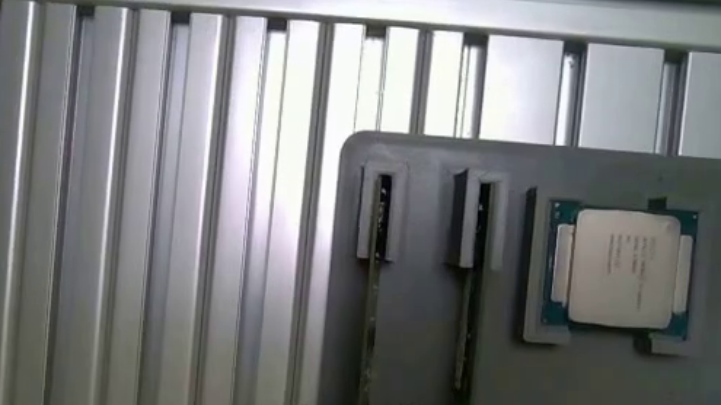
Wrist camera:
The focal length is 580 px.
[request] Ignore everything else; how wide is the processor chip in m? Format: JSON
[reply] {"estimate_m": 0.038}
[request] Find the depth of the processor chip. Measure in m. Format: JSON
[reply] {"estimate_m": 0.206}
